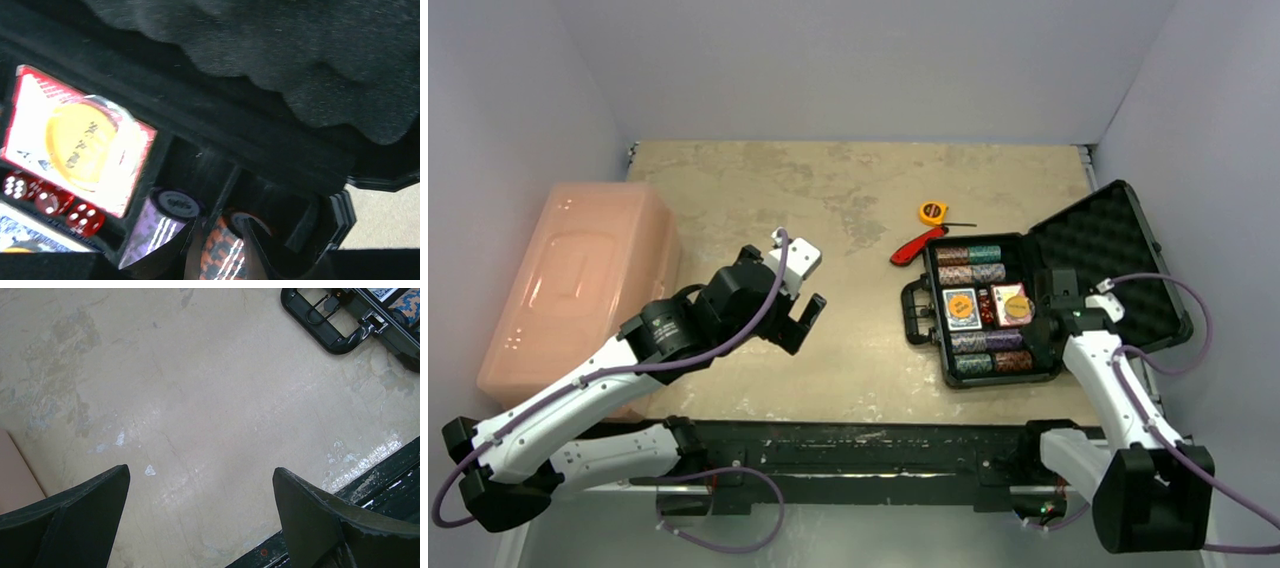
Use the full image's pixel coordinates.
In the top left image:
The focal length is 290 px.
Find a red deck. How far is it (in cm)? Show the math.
Pixel: (30, 119)
Opposite edges: (12, 108), (141, 172)
Size in pixels = √((141 - 12)² + (172 - 108)²) = 144 px
True size ≈ 9.2 cm
Depth = focal length × true size / size in pixels = 290 × 9.2 / 144 = 18.5 cm
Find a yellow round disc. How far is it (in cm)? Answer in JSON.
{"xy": [81, 145], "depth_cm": 17.0}
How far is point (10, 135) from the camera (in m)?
0.184
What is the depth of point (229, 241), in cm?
16.2
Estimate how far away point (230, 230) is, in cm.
16.2
